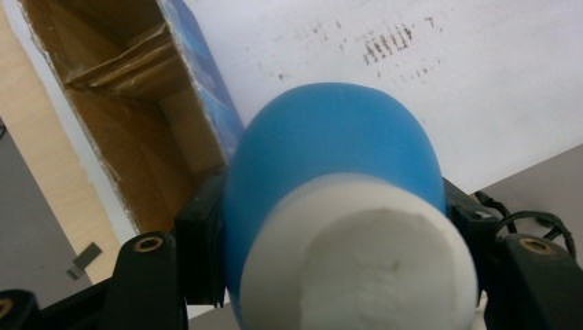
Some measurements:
(1) Distance of the white cap located at [358, 264] from the lens? Use cm. Reply in plain English.
Solution: Somewhere near 5.5 centimetres.
(2) How far does the point at [552, 215] lie from the point of view of this shot? Use cm. Reply in plain English.
Solution: 101.0 centimetres.
(3) Depth ordering question: the point at [92, 39] in front of the point at [553, 217] relative to the camera? Return a boolean.
Solution: true
(4) Is the box located at [117, 103] in excess of 20 centimetres from the lens? Return a boolean.
Solution: true
(5) Range to the point at [139, 87]? Use cm. Reply in plain English.
Solution: Looks like 32.2 centimetres.
(6) Need depth of the point at [83, 41] from the camera. Use cm. Reply in plain English.
Solution: The depth is 29.8 centimetres.
(7) How far from the white cap located at [358, 264] is the box located at [117, 103]? Use cm. Reply in plain English.
Solution: Just about 32.7 centimetres.
(8) So how far is the point at [92, 39] from the point at [546, 190]? Use cm. Reply in plain English.
Solution: ~139.3 centimetres
